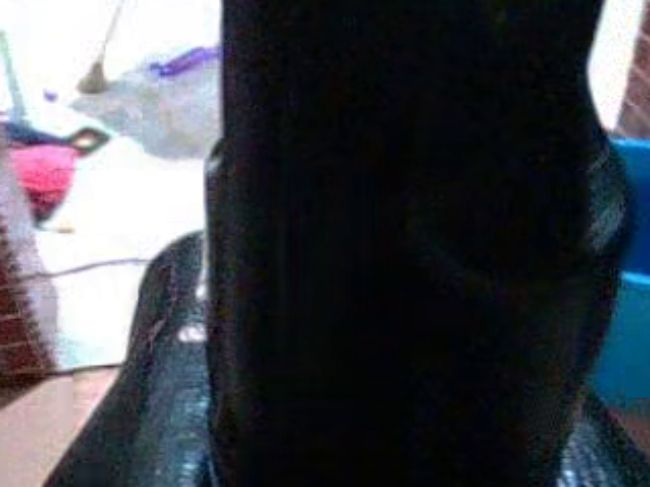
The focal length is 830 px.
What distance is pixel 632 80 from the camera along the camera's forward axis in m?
1.187

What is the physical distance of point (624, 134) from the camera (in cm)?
122.7

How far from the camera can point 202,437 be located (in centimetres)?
6.3

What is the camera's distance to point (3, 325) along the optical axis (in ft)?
3.320

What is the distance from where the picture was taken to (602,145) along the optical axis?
0.196 feet

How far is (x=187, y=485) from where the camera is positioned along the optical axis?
0.060 metres

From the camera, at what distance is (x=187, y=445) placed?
62 mm

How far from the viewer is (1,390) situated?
1.065m
